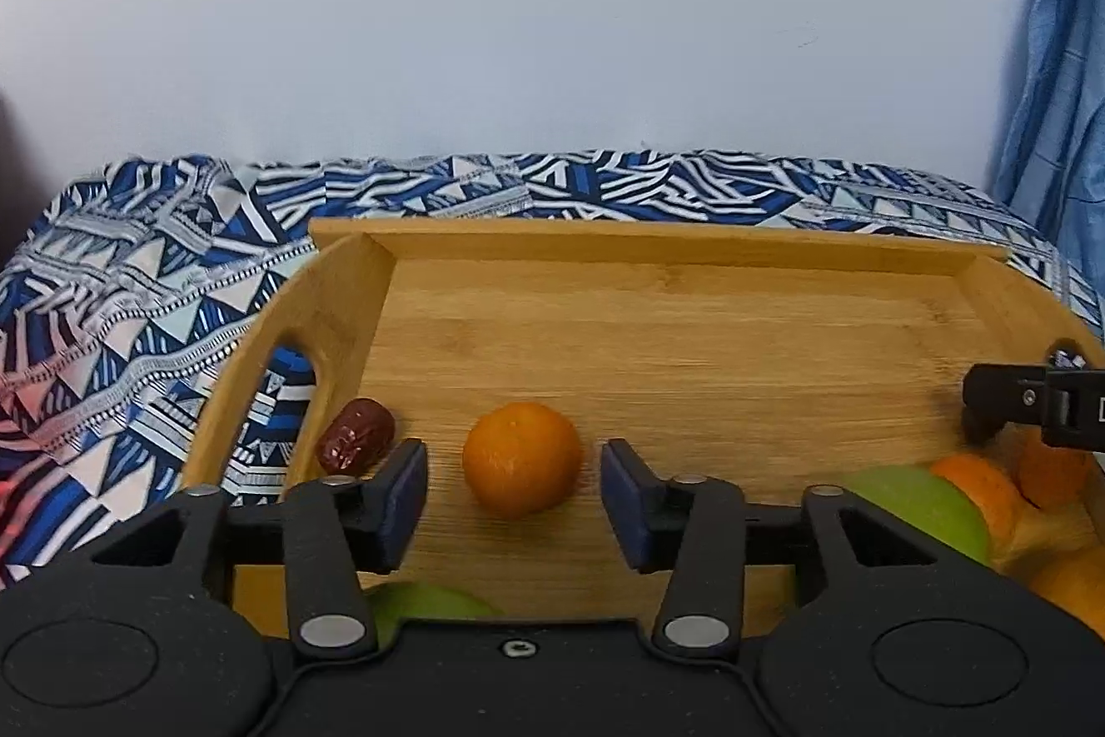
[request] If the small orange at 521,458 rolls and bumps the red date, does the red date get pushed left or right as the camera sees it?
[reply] Left
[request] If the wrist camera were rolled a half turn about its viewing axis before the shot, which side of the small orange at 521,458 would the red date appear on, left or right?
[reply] Right
